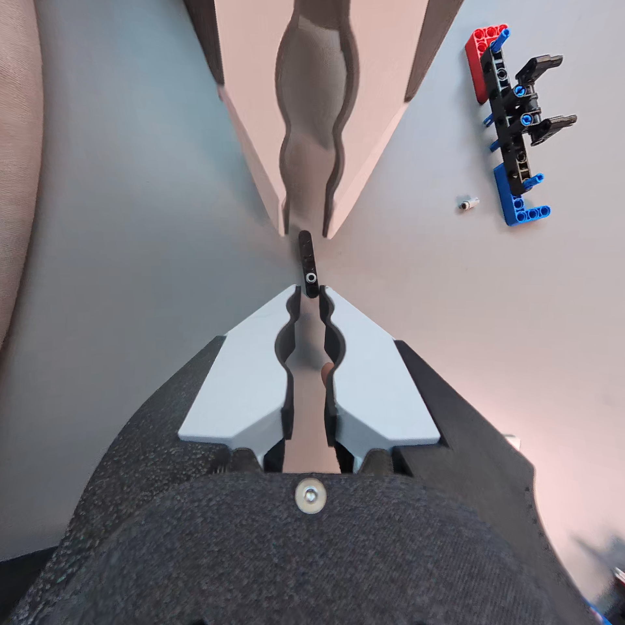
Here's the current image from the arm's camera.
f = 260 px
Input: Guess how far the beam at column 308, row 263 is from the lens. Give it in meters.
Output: around 0.152 m
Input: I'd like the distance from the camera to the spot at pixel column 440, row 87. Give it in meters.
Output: around 0.165 m
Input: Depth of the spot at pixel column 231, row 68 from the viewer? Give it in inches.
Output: around 3.5 in
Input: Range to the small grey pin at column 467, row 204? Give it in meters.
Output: around 0.160 m
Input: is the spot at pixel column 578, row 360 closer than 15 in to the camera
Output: yes
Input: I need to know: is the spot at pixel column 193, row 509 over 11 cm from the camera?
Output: no
